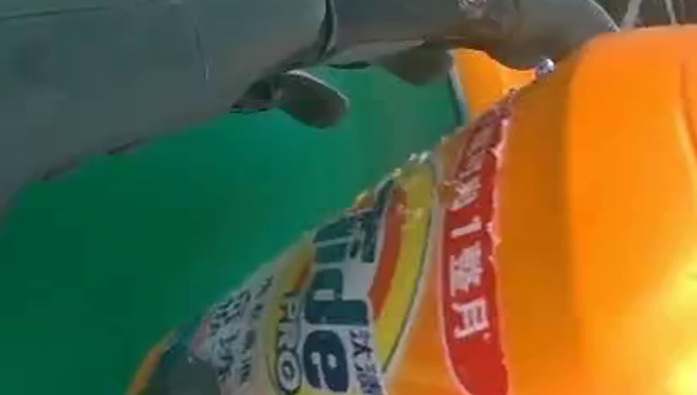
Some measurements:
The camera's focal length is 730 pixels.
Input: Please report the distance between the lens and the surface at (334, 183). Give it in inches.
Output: The depth is 16.1 in.
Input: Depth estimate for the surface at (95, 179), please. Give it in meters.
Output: I'd estimate 0.305 m.
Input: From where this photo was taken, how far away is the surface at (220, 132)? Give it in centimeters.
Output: Estimated at 35.3 cm.
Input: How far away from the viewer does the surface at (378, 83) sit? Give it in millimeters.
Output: It's 442 mm away.
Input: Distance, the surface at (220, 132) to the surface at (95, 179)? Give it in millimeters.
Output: ~67 mm
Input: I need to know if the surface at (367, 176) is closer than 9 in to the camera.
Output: no
